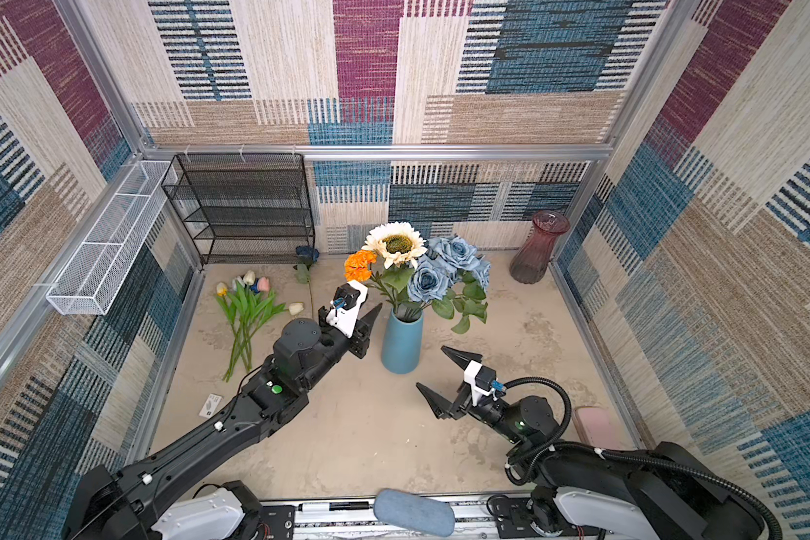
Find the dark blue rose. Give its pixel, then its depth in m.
(309, 252), 1.174 m
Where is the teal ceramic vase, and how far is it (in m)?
(402, 342), 0.843 m
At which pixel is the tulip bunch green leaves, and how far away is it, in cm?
(252, 301), 107.3 cm
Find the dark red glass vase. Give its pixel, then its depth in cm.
(529, 260), 110.5 cm
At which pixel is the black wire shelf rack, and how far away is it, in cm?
(237, 208), 113.0 cm
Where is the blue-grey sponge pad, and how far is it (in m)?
(393, 507), 0.740 m
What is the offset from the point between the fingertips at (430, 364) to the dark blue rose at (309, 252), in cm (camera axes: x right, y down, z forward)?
-30.6, -27.1, 43.0
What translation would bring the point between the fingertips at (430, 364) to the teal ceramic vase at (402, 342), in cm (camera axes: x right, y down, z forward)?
-4.5, -3.1, 9.9
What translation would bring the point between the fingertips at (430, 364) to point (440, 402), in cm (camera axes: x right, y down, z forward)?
0.8, 5.7, -6.1
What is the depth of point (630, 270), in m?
0.935
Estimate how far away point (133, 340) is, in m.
0.917
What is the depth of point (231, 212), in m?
1.136
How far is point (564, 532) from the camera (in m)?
0.733
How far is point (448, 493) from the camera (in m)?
0.811
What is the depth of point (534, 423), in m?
0.610
